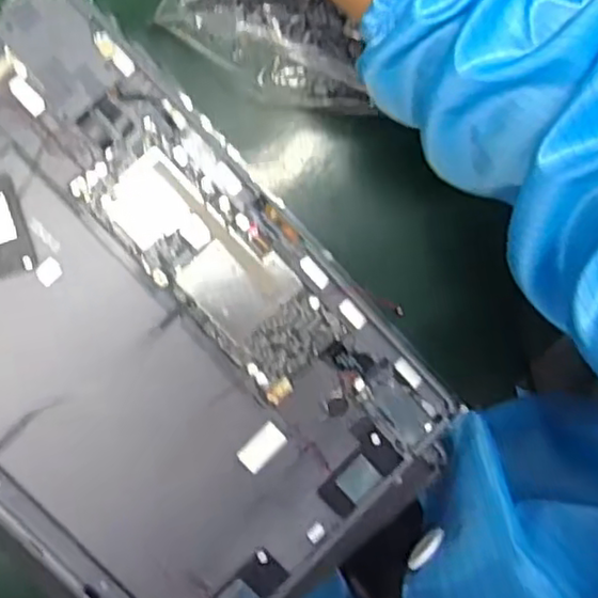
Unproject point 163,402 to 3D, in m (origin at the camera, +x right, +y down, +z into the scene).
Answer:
(-0.057, 0.043, 0.302)

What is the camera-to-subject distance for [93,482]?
0.297 metres

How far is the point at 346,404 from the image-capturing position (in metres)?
0.313

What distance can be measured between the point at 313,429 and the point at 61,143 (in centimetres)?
16.1

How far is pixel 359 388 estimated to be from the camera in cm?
31.2

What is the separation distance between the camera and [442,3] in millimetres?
296

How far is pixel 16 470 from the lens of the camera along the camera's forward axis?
0.290m

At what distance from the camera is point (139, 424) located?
11.83 inches

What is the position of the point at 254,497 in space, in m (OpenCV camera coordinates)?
(-0.019, 0.083, 0.309)

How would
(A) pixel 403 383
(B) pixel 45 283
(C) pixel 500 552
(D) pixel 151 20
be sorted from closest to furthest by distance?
(C) pixel 500 552, (B) pixel 45 283, (A) pixel 403 383, (D) pixel 151 20

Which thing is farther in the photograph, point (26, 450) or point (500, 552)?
point (26, 450)

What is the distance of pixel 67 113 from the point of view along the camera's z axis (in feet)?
0.920

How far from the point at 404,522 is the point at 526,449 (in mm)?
83

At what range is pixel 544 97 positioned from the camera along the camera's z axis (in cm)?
29.8

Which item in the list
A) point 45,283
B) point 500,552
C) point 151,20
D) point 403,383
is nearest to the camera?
point 500,552

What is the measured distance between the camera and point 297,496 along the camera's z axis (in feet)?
1.026

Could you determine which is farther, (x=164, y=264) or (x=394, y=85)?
(x=394, y=85)

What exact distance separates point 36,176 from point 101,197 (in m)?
0.027

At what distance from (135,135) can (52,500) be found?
0.500 ft

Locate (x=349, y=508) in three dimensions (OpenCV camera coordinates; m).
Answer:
(0.022, 0.090, 0.315)

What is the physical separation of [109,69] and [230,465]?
173mm

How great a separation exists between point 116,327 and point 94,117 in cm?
8.7

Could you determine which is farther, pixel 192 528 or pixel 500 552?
pixel 192 528
